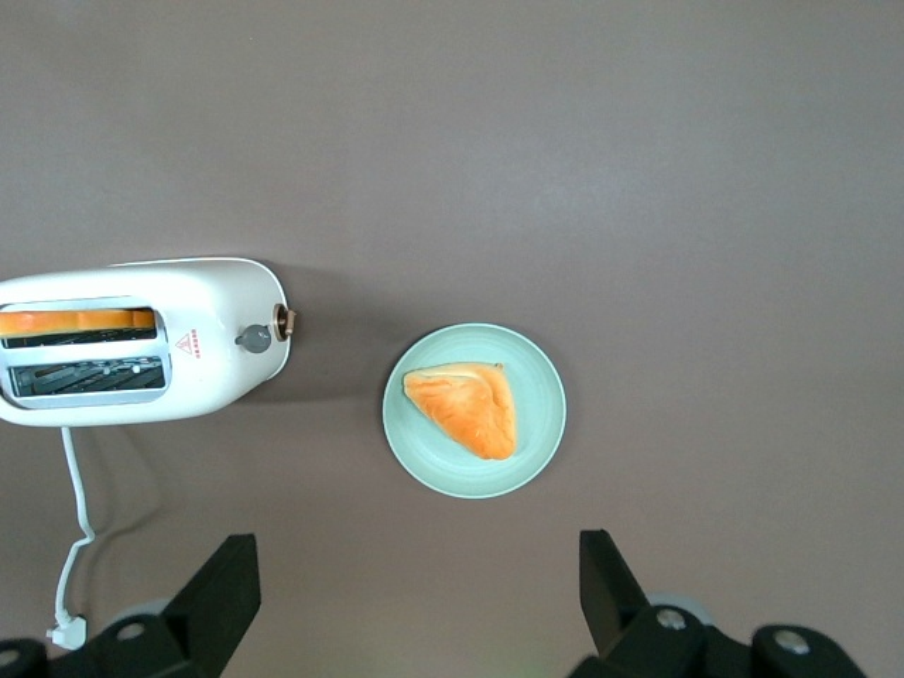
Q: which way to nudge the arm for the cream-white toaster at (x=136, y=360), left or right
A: left
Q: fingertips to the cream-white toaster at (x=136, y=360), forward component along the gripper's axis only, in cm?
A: 30.4
